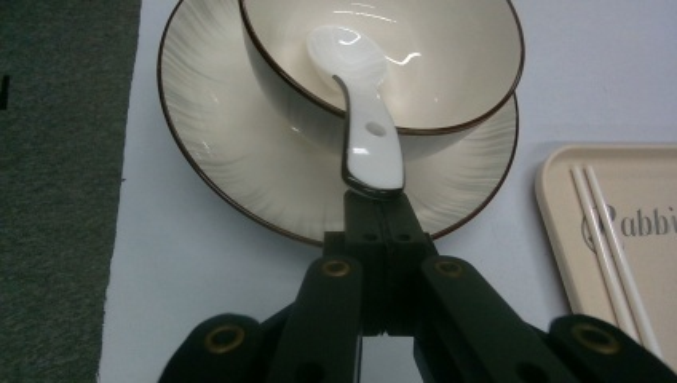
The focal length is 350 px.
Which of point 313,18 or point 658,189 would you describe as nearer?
point 313,18

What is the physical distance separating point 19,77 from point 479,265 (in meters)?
1.137

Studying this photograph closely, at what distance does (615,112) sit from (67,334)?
0.941 m

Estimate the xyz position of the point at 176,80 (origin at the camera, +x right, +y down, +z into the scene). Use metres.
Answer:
(-0.073, -0.050, 0.156)

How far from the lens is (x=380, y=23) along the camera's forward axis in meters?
0.183

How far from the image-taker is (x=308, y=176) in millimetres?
172

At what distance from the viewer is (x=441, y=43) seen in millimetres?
177

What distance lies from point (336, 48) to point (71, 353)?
0.843 metres

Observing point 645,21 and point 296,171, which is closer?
point 296,171

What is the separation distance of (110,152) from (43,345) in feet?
1.410

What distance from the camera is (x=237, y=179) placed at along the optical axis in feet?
0.505

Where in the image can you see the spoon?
[363, 120]

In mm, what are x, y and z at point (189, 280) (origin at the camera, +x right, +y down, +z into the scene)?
(-65, 39, 152)

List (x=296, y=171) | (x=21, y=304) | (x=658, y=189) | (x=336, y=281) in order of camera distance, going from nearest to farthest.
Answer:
1. (x=336, y=281)
2. (x=296, y=171)
3. (x=658, y=189)
4. (x=21, y=304)

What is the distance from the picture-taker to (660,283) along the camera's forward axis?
199 mm

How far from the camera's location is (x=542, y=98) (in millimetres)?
235

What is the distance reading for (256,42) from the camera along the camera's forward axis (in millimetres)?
113

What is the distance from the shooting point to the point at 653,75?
0.886ft
